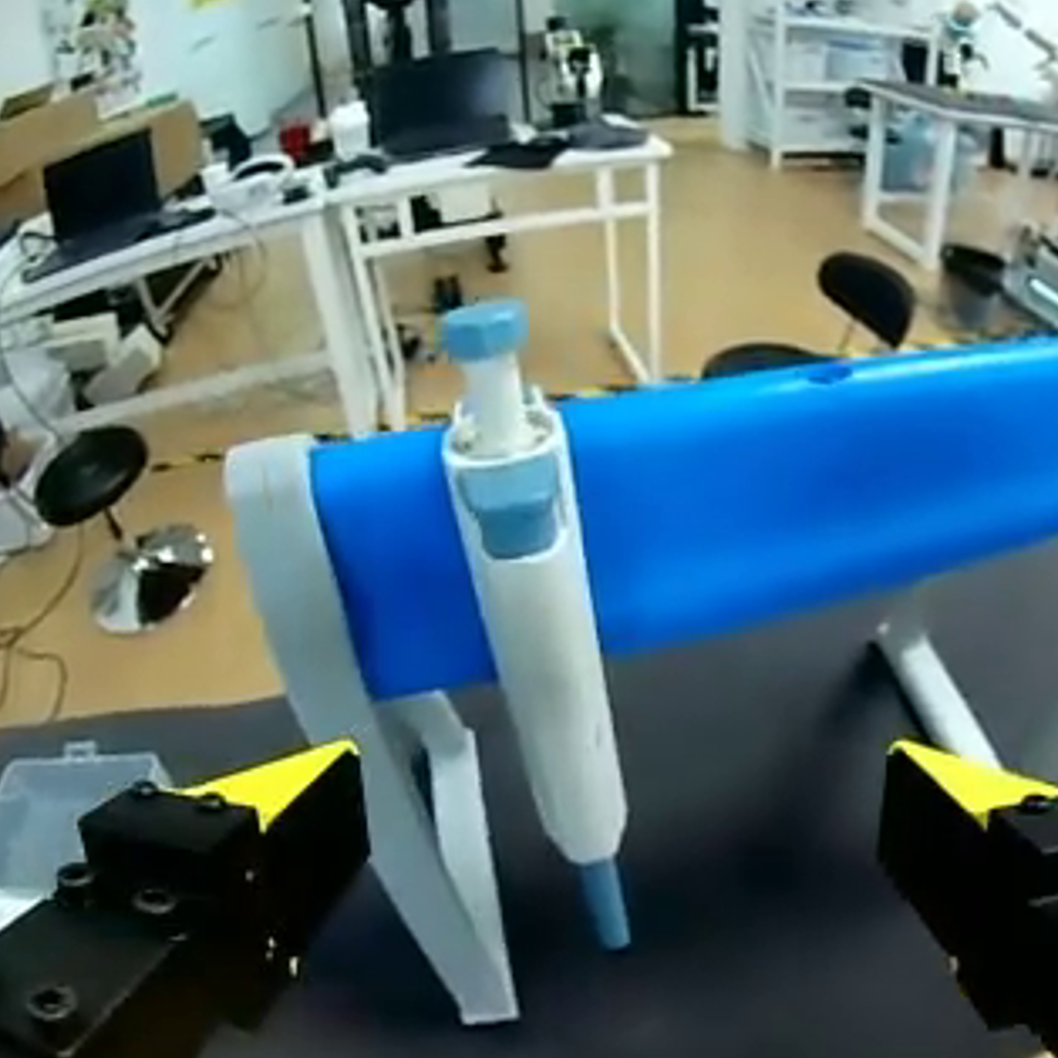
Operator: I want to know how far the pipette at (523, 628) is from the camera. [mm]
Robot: 146 mm
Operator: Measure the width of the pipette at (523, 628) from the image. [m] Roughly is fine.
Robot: 0.02 m
